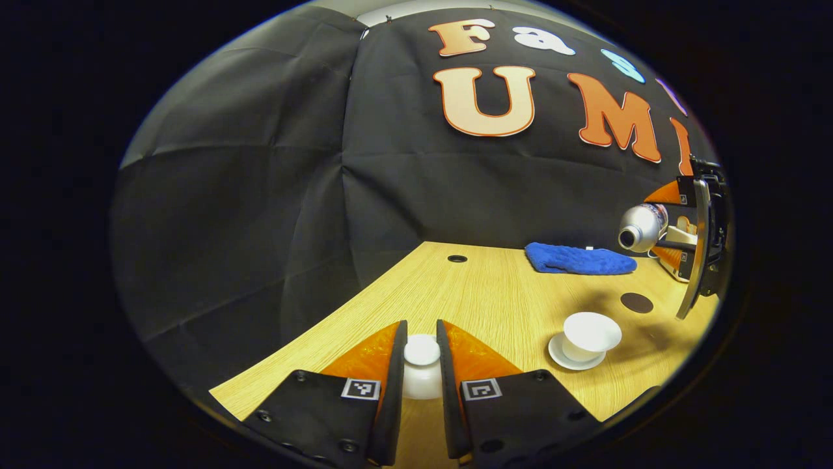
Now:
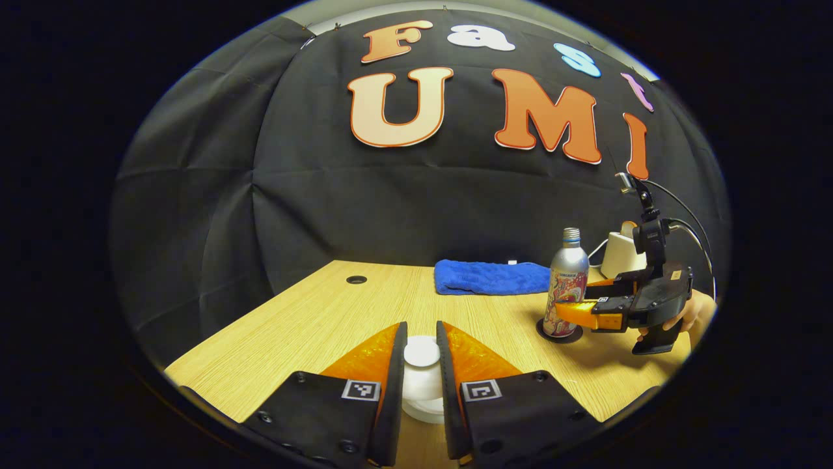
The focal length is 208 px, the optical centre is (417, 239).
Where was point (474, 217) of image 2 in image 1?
[562, 205]
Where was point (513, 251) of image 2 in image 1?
[592, 237]
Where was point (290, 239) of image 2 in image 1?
[383, 220]
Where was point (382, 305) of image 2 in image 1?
[493, 281]
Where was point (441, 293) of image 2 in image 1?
[540, 271]
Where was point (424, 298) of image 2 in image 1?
[527, 275]
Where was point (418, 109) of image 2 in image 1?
[510, 104]
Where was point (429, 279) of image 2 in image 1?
[523, 259]
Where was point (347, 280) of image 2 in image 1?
[449, 259]
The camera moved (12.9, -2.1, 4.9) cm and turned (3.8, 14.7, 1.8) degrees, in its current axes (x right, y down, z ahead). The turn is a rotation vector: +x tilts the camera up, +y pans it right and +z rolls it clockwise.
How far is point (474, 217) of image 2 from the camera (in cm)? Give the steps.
Same point in image 1: (562, 205)
Lens distortion: too large to triangulate
Depth ≈ 56.7 cm
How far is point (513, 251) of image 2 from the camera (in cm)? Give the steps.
Same point in image 1: (592, 237)
Lens distortion: too large to triangulate
Depth ≈ 58.3 cm
